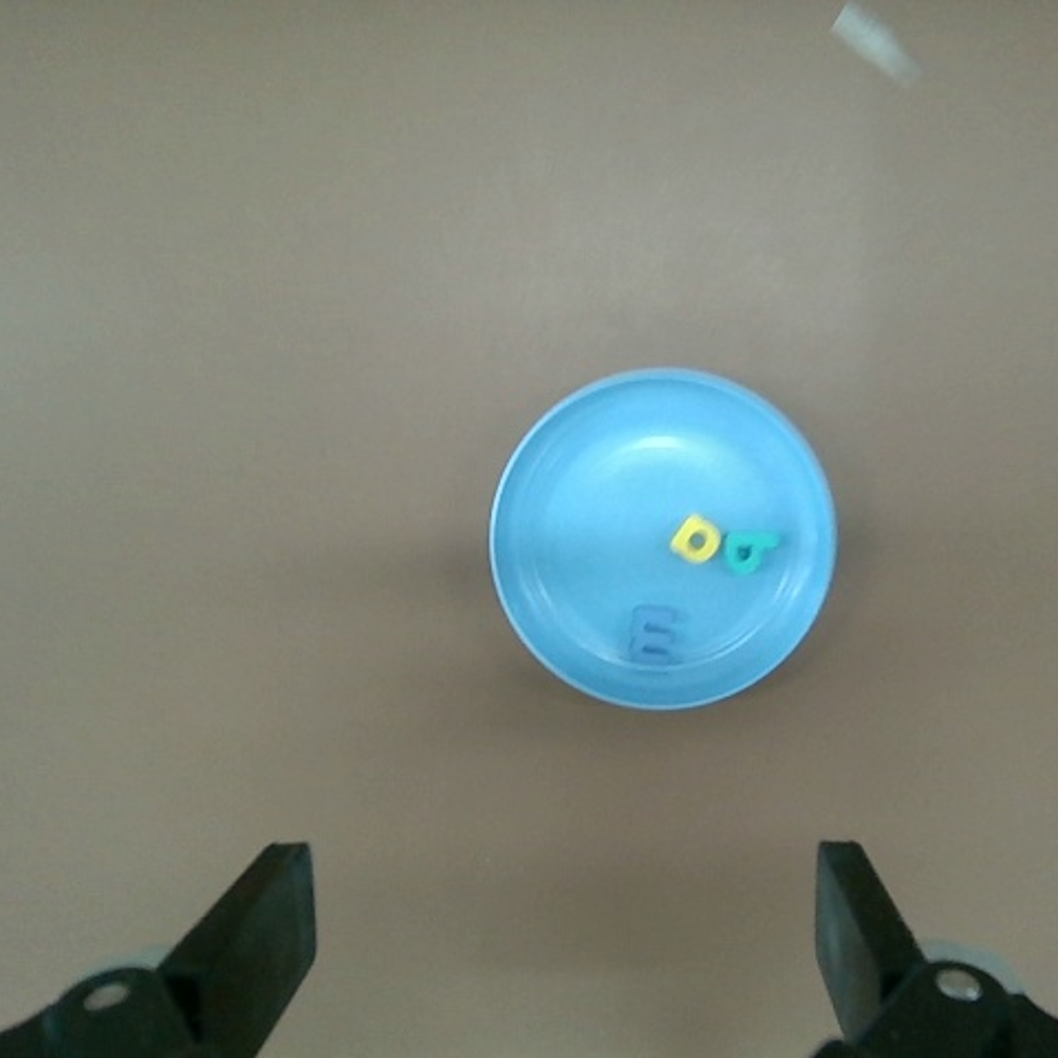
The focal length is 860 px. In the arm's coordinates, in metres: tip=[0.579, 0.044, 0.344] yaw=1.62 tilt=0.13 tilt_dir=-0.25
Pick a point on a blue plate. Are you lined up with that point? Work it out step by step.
Blue plate: pixel (662, 541)
Spot straight below the gripper: (626, 519)
Gap right in the picture ≈ 0.020 m
Gap up in the picture ≈ -0.013 m
Picture right, in the arm's axes = (cos(yaw), sin(yaw)) = (cos(1.62), sin(1.62)) = (-0.049, 0.999)
Picture up, in the arm's axes = (-sin(yaw), cos(yaw)) = (-0.999, -0.049)
Move = gap right × picture right + gap up × picture up = 0.020 × (-0.049, 0.999) + (-0.013) × (-0.999, -0.049) = (0.012, 0.021) m
New position = tip + move = (0.579, 0.044) + (0.012, 0.021) = (0.591, 0.065) m
Distance to move = √(0.012² + 0.021²) = 0.024 m
Lined up (within 0.02 m)? 0.024 ≥ 0.02, so no
